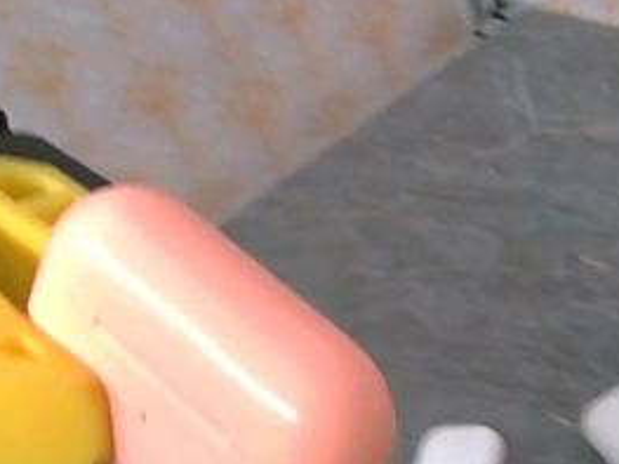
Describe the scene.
A glossy pink, rounded case-like object is beside yellow gripper parts at the lower left. Behind it is a dark grey surface, with a pale, orange-blotched area at the upper left. Two small whitish objects are partly visible along the bottom right.
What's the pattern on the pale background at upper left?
Blurry orange-tan blotches
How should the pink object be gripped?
Gently but firmly; it looks smooth and slippery.
I need to know which of point <180, 453> and point <255, 107> is farther from the camera.
point <255, 107>
